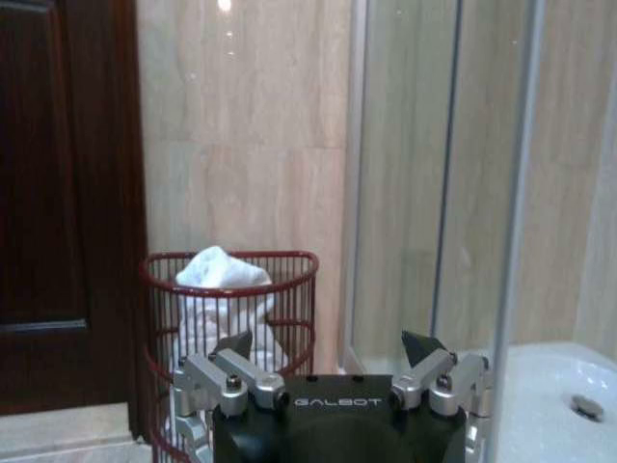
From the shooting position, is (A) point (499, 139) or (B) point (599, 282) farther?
(B) point (599, 282)

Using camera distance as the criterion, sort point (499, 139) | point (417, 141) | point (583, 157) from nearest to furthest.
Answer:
point (499, 139) → point (417, 141) → point (583, 157)

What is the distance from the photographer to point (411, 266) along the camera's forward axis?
62.9 centimetres

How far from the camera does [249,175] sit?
0.748 m

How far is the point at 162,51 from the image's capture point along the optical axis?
2.304ft

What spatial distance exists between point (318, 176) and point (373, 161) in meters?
0.133

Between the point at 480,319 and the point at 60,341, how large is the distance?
967mm

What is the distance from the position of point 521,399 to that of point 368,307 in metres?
0.451

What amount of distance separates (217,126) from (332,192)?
0.964 ft

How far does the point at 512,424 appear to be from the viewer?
0.740 metres

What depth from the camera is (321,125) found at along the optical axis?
29.47 inches

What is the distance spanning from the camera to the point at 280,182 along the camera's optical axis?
756 mm

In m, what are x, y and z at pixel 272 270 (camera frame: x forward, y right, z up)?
(0.764, -0.091, -0.064)

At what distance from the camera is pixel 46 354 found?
80.5cm

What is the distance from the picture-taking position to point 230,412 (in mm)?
113

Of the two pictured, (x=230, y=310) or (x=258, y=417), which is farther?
(x=230, y=310)

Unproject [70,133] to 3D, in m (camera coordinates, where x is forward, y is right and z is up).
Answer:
(0.761, -0.582, 0.186)

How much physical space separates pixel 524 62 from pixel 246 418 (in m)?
0.451

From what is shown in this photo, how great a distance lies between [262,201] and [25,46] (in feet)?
1.981

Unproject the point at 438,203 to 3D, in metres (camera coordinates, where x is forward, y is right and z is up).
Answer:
(0.557, 0.229, 0.043)

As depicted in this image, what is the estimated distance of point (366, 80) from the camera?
739mm

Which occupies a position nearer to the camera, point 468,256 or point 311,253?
point 468,256

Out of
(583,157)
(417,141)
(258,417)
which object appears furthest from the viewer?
(583,157)
